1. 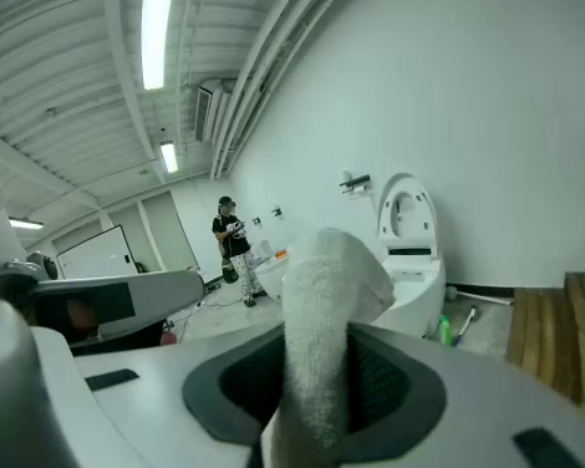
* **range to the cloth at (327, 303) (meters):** 0.093
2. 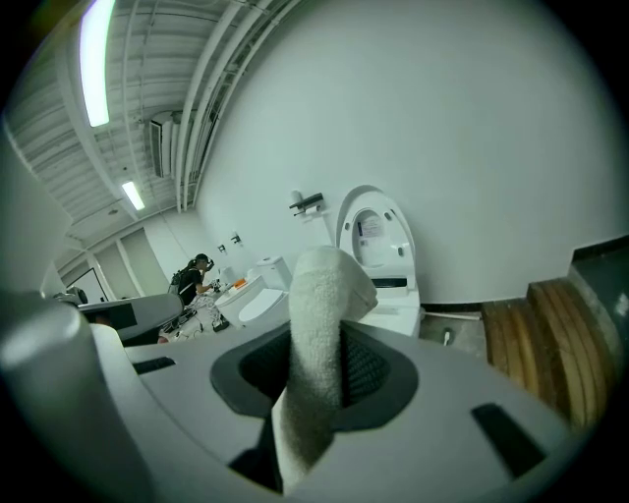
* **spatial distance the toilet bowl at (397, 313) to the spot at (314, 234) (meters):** 0.891
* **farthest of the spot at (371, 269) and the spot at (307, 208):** spot at (307, 208)
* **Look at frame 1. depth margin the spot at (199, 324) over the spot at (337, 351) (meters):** 2.502
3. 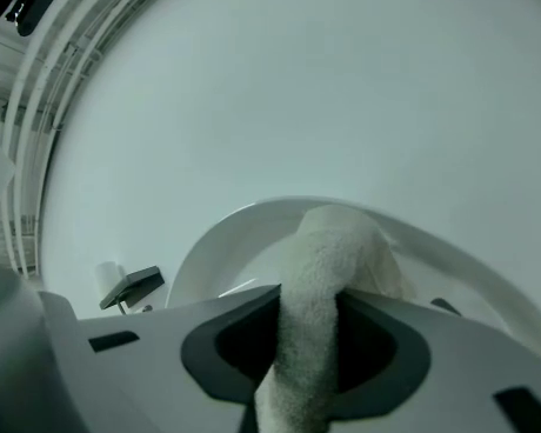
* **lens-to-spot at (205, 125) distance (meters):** 0.358
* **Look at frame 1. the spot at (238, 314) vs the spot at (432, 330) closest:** spot at (432, 330)
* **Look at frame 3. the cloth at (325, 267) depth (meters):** 0.095
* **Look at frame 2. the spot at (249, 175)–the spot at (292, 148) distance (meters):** 0.709
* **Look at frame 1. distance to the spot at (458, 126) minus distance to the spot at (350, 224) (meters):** -1.112
